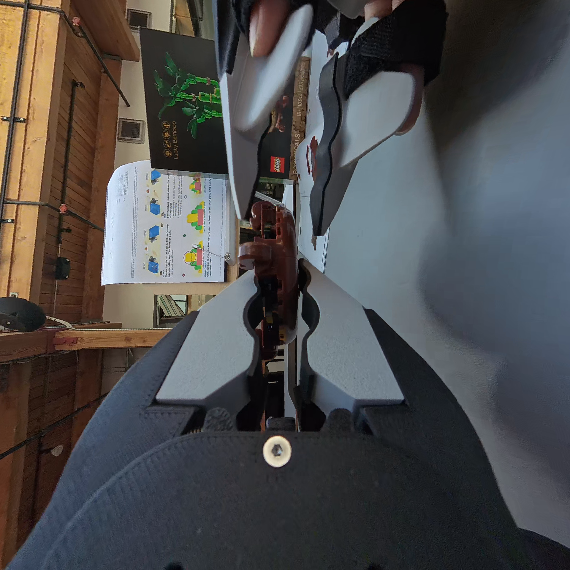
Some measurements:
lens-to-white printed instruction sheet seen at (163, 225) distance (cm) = 53.1
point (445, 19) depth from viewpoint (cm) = 9.7
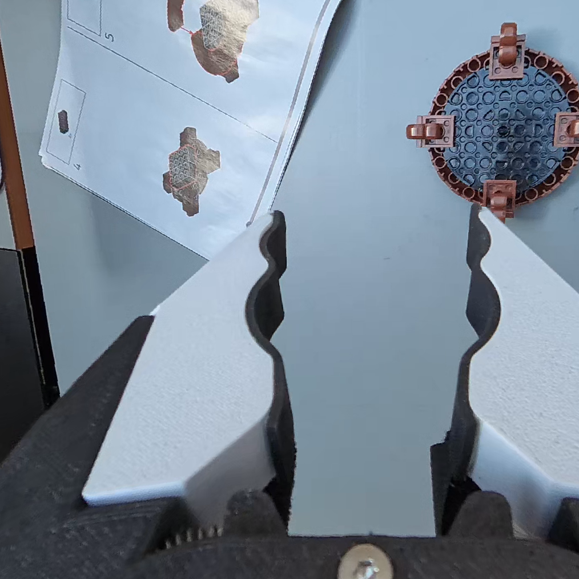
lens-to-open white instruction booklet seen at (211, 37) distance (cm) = 27.1
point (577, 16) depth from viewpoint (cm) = 18.9
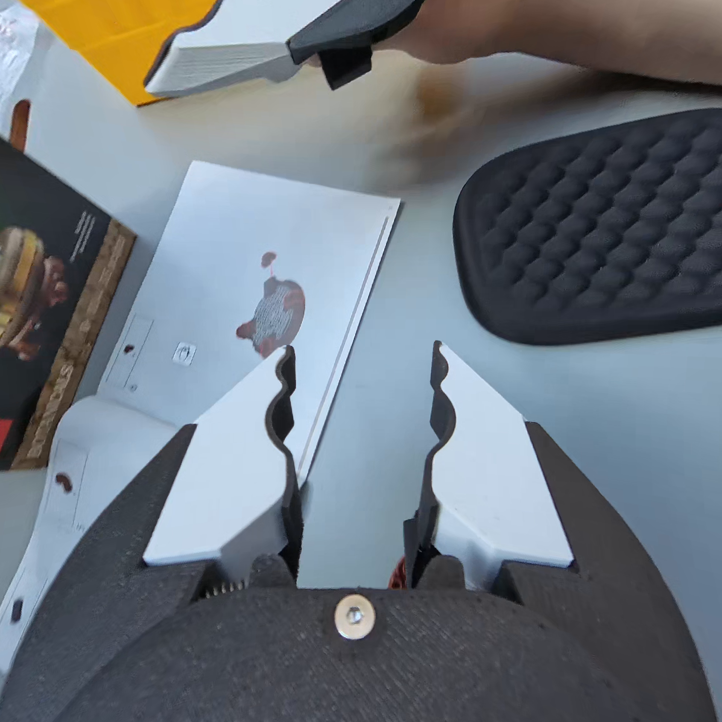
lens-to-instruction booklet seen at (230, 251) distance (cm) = 26.3
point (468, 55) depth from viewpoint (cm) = 19.9
